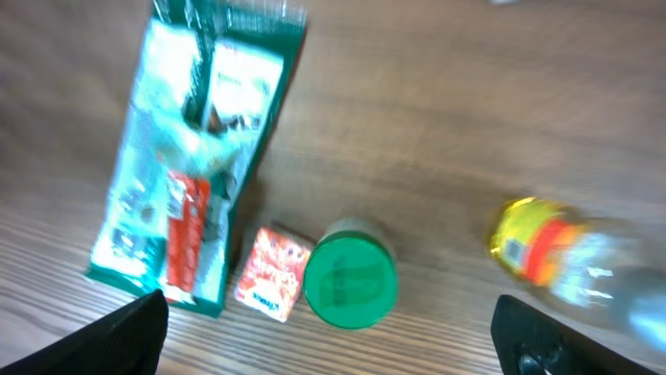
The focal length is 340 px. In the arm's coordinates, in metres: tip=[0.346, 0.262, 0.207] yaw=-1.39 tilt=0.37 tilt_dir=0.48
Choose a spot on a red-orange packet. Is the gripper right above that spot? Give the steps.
Red-orange packet: at (272, 277)
Spot straight below the gripper: (357, 208)
Gap right in the picture ≈ -0.073 m
Gap up in the picture ≈ -0.059 m
Picture right, in the arm's axes = (cos(yaw), sin(yaw)) = (cos(-1.39), sin(-1.39)) = (0.180, -0.984)
Picture up, in the arm's axes = (-sin(yaw), cos(yaw)) = (0.984, 0.180)
Move = gap right × picture right + gap up × picture up = -0.073 × (0.180, -0.984) + (-0.059) × (0.984, 0.180) = (-0.071, 0.061) m
New position = tip + move = (0.346, 0.262) + (-0.071, 0.061) = (0.275, 0.323) m
Length of the move = √((-0.071)² + 0.061²) = 0.094 m
Lined up (within 0.02 m)? 0.094 ≥ 0.02, so no
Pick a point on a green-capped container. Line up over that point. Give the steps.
Green-capped container: at (350, 286)
Spot straight below the gripper: (357, 208)
Gap right in the picture ≈ 0.000 m
Gap up in the picture ≈ -0.042 m
Picture right, in the arm's axes = (cos(yaw), sin(yaw)) = (cos(-1.39), sin(-1.39)) = (0.180, -0.984)
Picture up, in the arm's axes = (-sin(yaw), cos(yaw)) = (0.984, 0.180)
Move = gap right × picture right + gap up × picture up = 0.000 × (0.180, -0.984) + (-0.042) × (0.984, 0.180) = (-0.041, -0.008) m
New position = tip + move = (0.346, 0.262) + (-0.041, -0.008) = (0.305, 0.254) m
Length of the move = √((-0.041)² + (-0.008)²) = 0.042 m
Lined up before moving (within 0.02 m)? 0.042 ≥ 0.02, so no
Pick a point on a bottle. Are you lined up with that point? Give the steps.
Bottle: at (588, 266)
Spot straight below the gripper: (357, 208)
Gap right in the picture ≈ 0.124 m
Gap up in the picture ≈ -0.010 m
Picture right, in the arm's axes = (cos(yaw), sin(yaw)) = (cos(-1.39), sin(-1.39)) = (0.180, -0.984)
Picture up, in the arm's axes = (-sin(yaw), cos(yaw)) = (0.984, 0.180)
Move = gap right × picture right + gap up × picture up = 0.124 × (0.180, -0.984) + (-0.010) × (0.984, 0.180) = (0.012, -0.124) m
New position = tip + move = (0.346, 0.262) + (0.012, -0.124) = (0.358, 0.138) m
Length of the move = √(0.012² + (-0.124)²) = 0.125 m
Lined up (within 0.02 m)? 0.125 ≥ 0.02, so no
